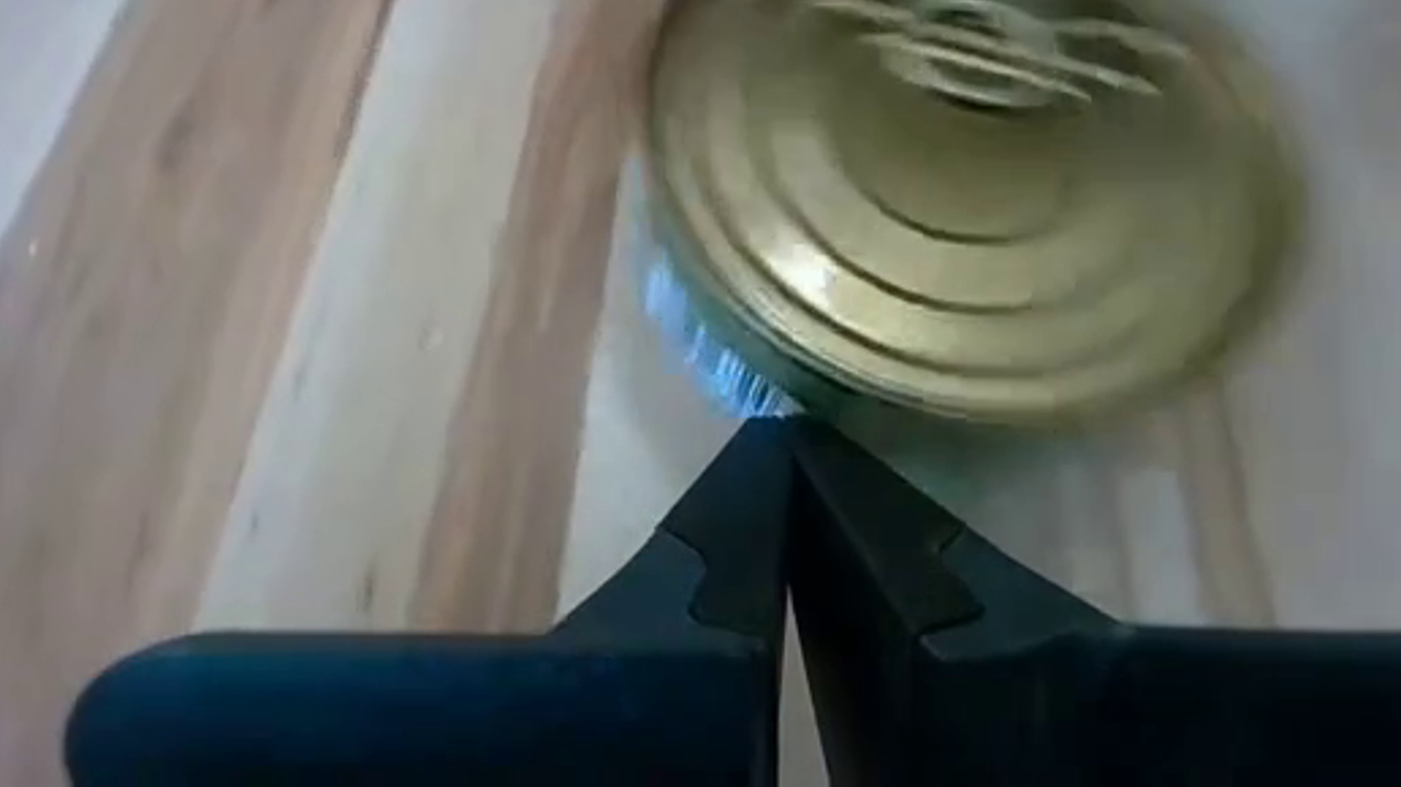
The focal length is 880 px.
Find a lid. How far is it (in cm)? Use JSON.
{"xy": [973, 188], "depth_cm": 10.6}
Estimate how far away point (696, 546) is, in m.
0.070
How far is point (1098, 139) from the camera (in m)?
0.109
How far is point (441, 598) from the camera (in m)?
0.112
